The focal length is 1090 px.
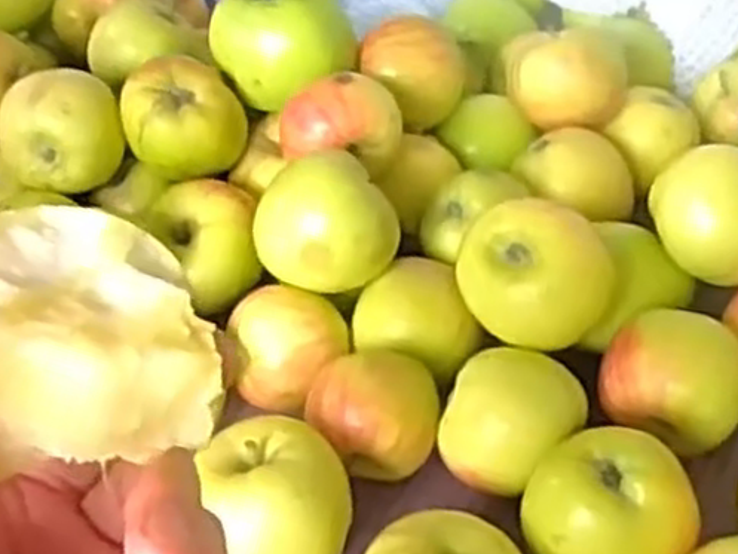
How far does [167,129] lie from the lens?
53.0cm

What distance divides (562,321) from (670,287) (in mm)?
72

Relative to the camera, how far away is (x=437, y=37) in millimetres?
561

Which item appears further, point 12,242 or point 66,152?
point 66,152

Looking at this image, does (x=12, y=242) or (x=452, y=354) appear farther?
(x=452, y=354)

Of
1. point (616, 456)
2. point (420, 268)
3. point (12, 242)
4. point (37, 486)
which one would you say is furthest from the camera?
point (420, 268)

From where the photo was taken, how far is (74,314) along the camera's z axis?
208 millimetres

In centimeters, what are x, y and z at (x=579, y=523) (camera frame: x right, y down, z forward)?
(7.7, 9.0, 40.0)

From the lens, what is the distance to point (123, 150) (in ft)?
1.838

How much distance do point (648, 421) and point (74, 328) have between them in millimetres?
305

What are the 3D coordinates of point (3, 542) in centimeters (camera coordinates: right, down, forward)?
(-8.0, 5.8, 24.1)

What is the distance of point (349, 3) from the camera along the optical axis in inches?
28.37

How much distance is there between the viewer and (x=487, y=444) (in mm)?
448

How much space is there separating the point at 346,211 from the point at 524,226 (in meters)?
0.077

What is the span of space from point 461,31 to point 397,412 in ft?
1.040

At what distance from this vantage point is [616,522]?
39.8 centimetres

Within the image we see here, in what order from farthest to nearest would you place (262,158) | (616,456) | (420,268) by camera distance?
(262,158) > (420,268) > (616,456)

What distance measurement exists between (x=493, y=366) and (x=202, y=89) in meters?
0.209

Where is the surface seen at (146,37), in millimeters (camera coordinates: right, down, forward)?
(-122, -131, 593)

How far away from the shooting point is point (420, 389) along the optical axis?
1.522 ft

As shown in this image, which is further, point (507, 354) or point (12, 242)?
point (507, 354)

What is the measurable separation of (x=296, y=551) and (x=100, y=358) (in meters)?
0.227

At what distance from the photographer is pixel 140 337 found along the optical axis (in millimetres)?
214
